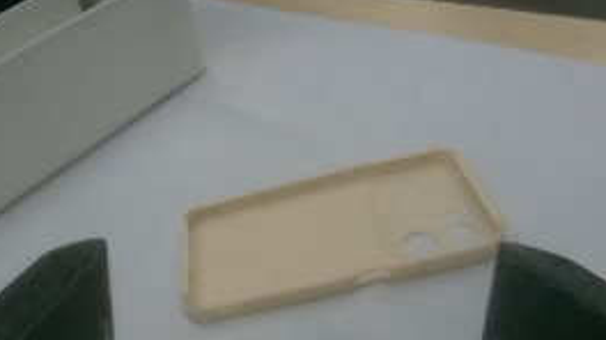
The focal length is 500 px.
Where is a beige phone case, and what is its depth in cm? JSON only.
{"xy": [395, 219], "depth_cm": 27.8}
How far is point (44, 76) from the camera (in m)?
0.348
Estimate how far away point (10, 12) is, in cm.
40.8
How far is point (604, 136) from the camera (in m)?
0.286
